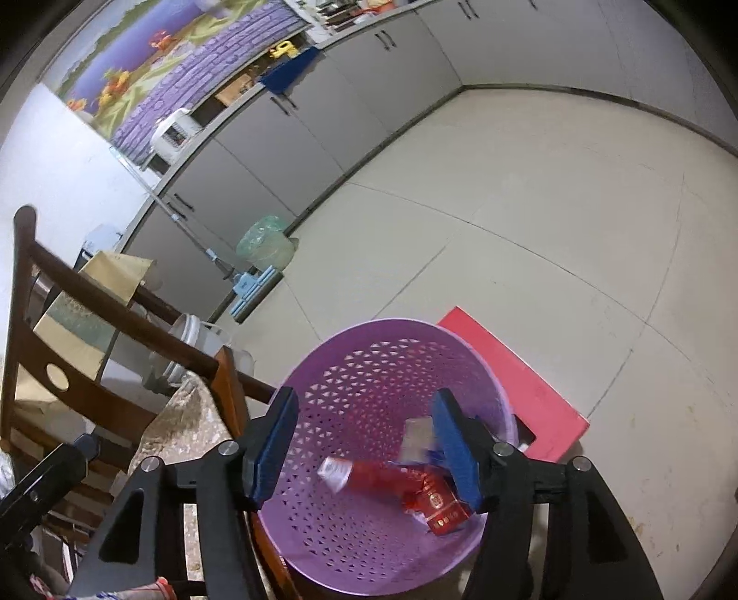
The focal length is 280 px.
The extra depth of point (166, 257) over point (300, 545) is 103.2 cm.
The extra depth of point (455, 127) over point (406, 235) is 24.3 cm.
The extra depth of point (450, 163) over point (556, 169) is 33.4 cm.
The camera is separated from point (382, 315) by 84.1 cm.
A straight line from point (556, 169) to point (166, 257) would be 178.7 cm long.
